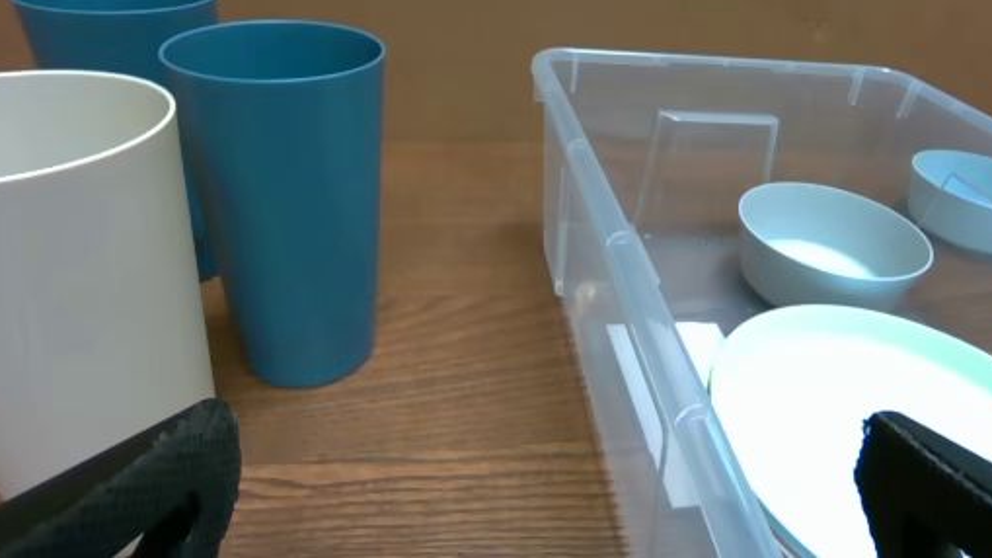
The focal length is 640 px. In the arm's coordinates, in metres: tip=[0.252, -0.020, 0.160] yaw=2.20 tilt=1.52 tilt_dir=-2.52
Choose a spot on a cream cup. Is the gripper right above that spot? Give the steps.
Cream cup: pixel (45, 264)
Going straight down, the gripper lands: below the picture
Offset right in the picture ≈ -0.134 m
Offset up in the picture ≈ 0.073 m
Picture right, in the arm's axes = (cos(yaw), sin(yaw)) = (cos(2.20), sin(2.20)) = (-0.589, 0.808)
Picture up, in the arm's axes = (-sin(yaw), cos(yaw)) = (-0.808, -0.589)
Move = offset right × picture right + offset up × picture up = -0.134 × (-0.589, 0.808) + 0.073 × (-0.808, -0.589) = (0.020, -0.151) m
New position = tip + move = (0.252, -0.020) + (0.020, -0.151) = (0.272, -0.171) m
Distance to move = √(0.020² + (-0.151)²) = 0.152 m
Lined up (within 0.02 m)? 0.152 ≥ 0.02, so no
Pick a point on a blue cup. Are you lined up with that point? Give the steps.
Blue cup: pixel (289, 190)
Going straight down, the gripper lands: below the picture
Offset right in the picture ≈ -0.104 m
Offset up in the picture ≈ 0.165 m
Picture right, in the arm's axes = (cos(yaw), sin(yaw)) = (cos(2.20), sin(2.20)) = (-0.589, 0.808)
Picture up, in the arm's axes = (-sin(yaw), cos(yaw)) = (-0.808, -0.589)
Move = offset right × picture right + offset up × picture up = -0.104 × (-0.589, 0.808) + 0.165 × (-0.808, -0.589) = (-0.072, -0.181) m
New position = tip + move = (0.252, -0.020) + (-0.072, -0.181) = (0.180, -0.201) m
Distance to move = √((-0.072)² + (-0.181)²) = 0.195 m
Lined up (within 0.02 m)? 0.195 ≥ 0.02, so no
